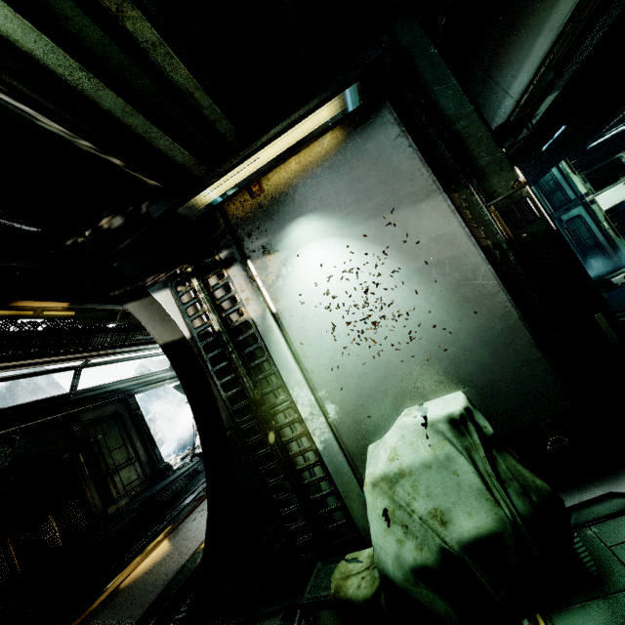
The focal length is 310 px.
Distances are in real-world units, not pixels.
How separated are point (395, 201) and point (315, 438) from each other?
6.38 feet

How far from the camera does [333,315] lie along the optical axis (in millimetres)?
2482

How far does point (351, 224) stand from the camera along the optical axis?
8.07 ft

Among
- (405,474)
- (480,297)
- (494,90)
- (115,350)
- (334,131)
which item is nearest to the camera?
(405,474)

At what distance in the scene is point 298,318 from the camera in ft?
8.36

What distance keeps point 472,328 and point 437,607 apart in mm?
1594

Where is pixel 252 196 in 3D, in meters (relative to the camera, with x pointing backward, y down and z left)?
(-2.66, -0.99, 0.51)

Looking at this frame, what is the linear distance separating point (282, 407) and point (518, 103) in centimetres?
611

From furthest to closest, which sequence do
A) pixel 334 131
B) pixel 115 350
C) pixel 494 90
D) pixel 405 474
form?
pixel 115 350
pixel 494 90
pixel 334 131
pixel 405 474

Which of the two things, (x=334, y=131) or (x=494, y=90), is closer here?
(x=334, y=131)

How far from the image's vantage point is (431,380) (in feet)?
7.56

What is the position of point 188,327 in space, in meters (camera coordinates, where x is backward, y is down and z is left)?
(-2.77, 0.13, 1.09)

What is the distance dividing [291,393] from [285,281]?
0.91 meters

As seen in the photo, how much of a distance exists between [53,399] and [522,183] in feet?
31.6

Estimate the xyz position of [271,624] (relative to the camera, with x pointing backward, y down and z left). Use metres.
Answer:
(-2.28, 2.28, 0.30)

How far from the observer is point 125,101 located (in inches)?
62.4

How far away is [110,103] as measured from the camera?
5.11ft

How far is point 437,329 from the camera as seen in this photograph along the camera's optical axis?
230 cm

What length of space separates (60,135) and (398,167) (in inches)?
90.7

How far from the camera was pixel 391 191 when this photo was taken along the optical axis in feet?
7.84

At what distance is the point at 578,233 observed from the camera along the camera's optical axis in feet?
41.0

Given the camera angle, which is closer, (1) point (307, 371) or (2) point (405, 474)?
(2) point (405, 474)

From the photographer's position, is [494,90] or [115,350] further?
[115,350]
